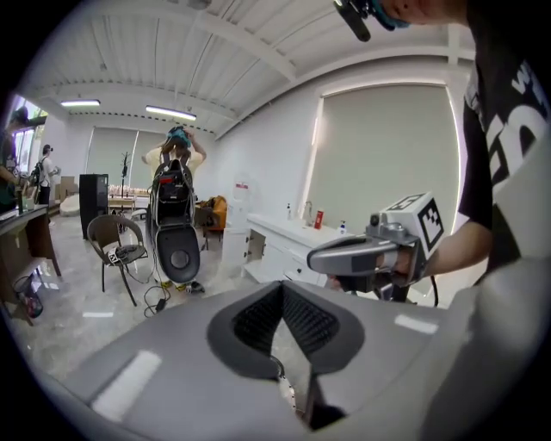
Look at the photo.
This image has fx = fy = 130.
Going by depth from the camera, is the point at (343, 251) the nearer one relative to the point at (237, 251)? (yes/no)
yes

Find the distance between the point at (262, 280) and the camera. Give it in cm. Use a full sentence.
The estimated depth of the point at (262, 280) from the camera is 118.0 cm.

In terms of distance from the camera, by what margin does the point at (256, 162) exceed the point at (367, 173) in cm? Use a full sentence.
Relative to the point at (367, 173), the point at (256, 162) is further back by 107.9 cm.

